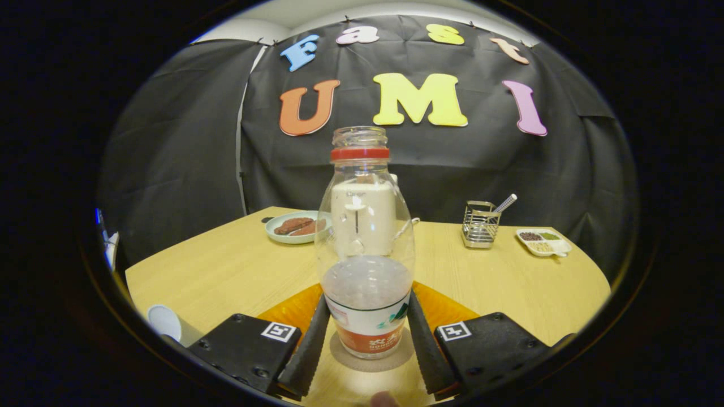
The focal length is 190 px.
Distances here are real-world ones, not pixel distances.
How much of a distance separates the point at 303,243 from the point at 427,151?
0.500 meters

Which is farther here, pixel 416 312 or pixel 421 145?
pixel 421 145

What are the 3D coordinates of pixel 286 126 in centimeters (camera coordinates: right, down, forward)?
(-38.7, -45.6, 73.7)

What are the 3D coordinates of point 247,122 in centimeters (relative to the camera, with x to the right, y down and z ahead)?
(-71.2, -59.8, 80.3)

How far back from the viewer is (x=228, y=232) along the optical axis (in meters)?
0.496

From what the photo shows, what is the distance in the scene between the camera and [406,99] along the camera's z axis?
556 millimetres

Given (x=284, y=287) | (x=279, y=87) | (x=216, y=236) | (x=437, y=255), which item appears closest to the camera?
(x=284, y=287)

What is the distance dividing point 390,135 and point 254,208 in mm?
832

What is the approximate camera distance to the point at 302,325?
7.9 centimetres

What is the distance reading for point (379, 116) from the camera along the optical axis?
599 mm

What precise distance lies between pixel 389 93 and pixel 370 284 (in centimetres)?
73.9

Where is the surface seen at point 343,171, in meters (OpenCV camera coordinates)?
(-0.013, -0.024, 0.096)

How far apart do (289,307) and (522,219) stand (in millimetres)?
753

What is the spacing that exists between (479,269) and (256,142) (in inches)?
43.39

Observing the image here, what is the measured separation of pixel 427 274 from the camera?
0.942 feet

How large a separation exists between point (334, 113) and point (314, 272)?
67.9cm

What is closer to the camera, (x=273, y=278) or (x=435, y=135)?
(x=273, y=278)

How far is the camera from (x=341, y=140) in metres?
0.093

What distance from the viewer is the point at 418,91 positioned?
21.04 inches

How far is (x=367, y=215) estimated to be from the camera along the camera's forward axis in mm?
91

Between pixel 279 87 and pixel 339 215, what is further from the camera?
pixel 279 87

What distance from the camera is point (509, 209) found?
52.4 cm

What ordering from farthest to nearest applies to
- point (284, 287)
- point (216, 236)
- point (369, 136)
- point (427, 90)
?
1. point (427, 90)
2. point (216, 236)
3. point (284, 287)
4. point (369, 136)
